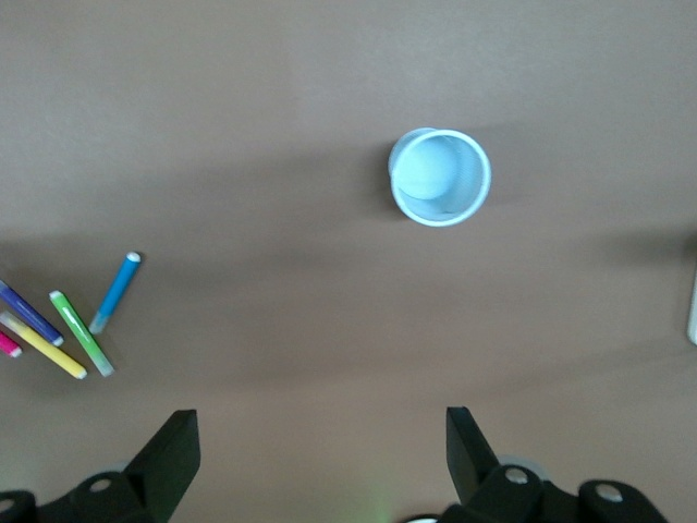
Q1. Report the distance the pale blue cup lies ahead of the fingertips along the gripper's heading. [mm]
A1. 326 millimetres

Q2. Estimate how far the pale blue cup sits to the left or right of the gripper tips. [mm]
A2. 113 millimetres to the right

